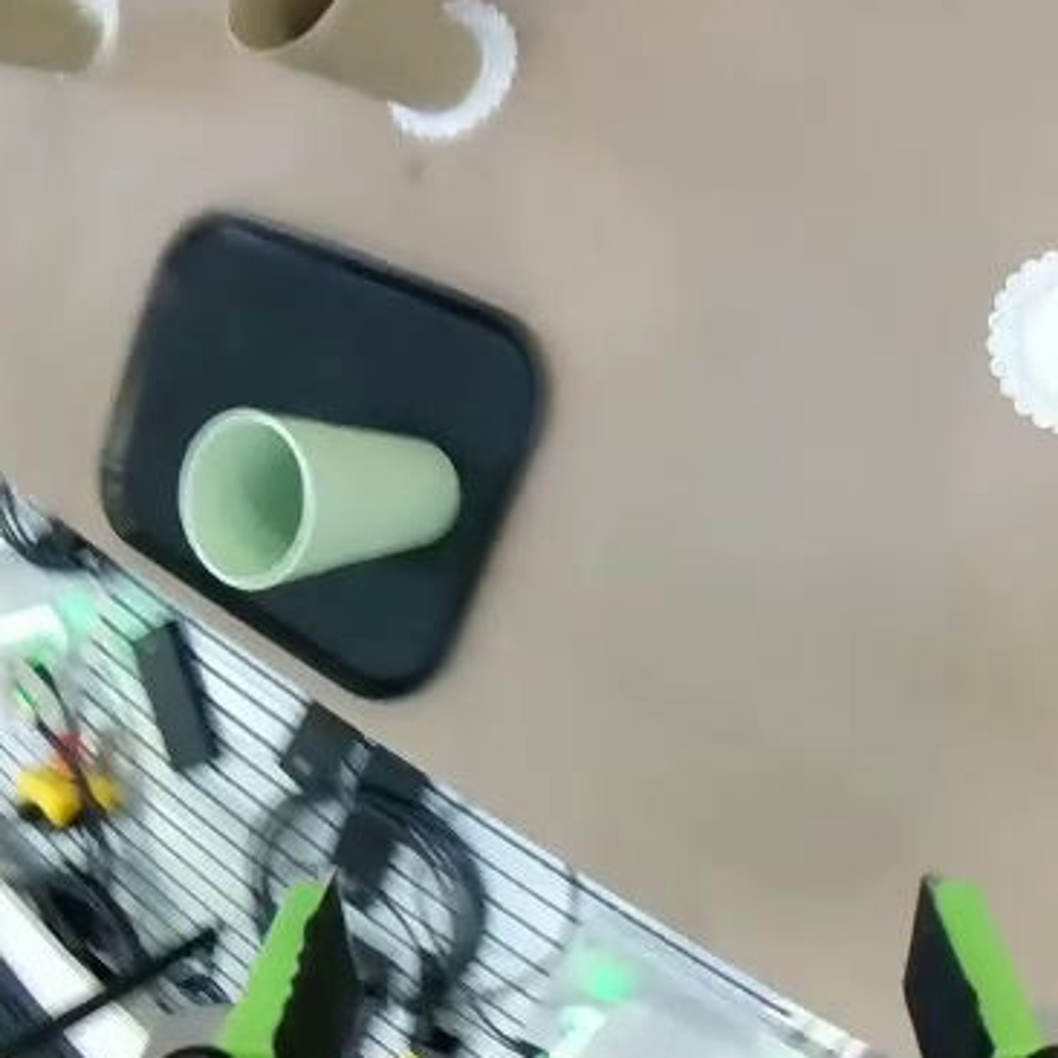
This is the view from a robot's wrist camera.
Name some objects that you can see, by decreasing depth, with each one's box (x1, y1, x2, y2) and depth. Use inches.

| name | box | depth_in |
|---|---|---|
| black tray | [101, 214, 543, 700] | 26.8 |
| light green cup | [179, 408, 460, 593] | 21.7 |

